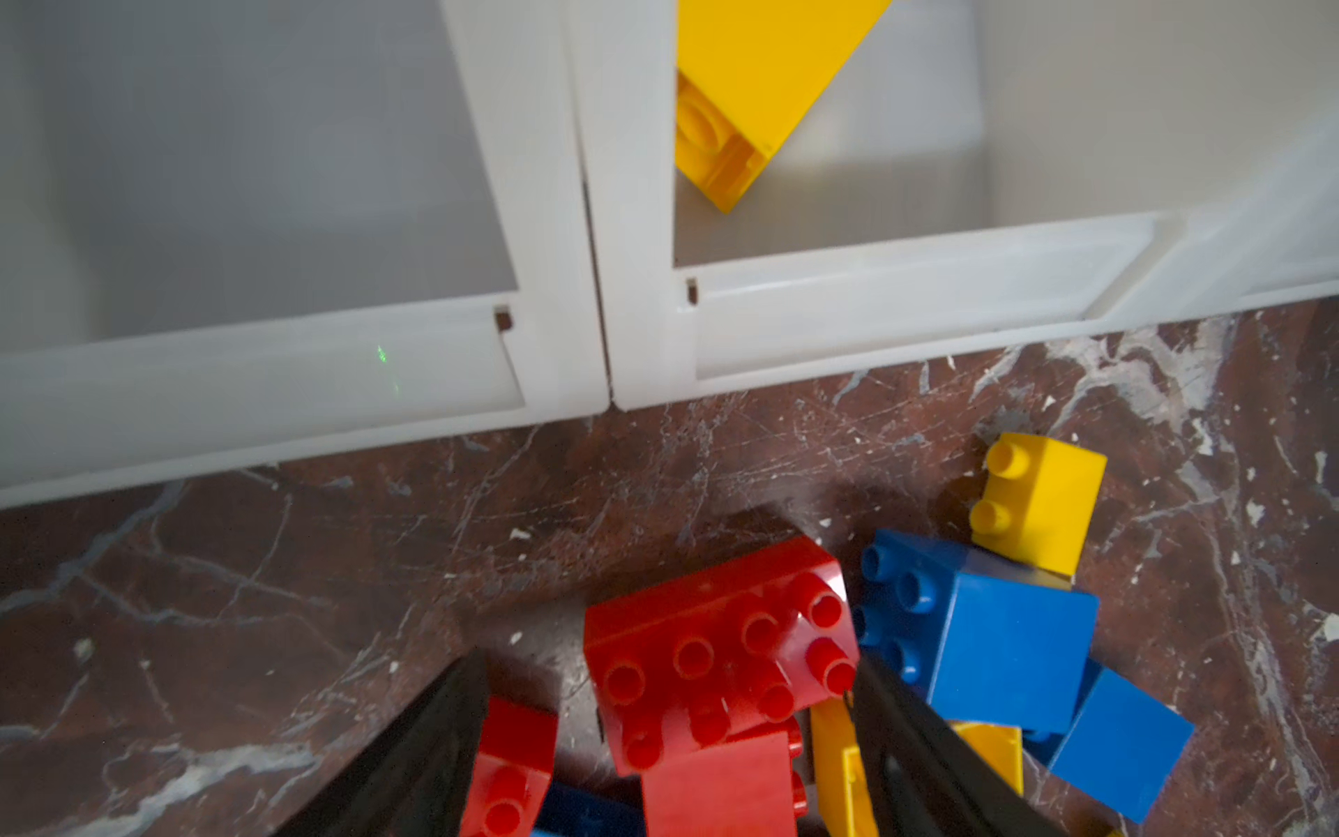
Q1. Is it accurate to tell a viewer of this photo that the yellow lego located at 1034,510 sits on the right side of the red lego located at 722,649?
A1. yes

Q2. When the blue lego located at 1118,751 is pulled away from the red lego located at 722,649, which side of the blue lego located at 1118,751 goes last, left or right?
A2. left

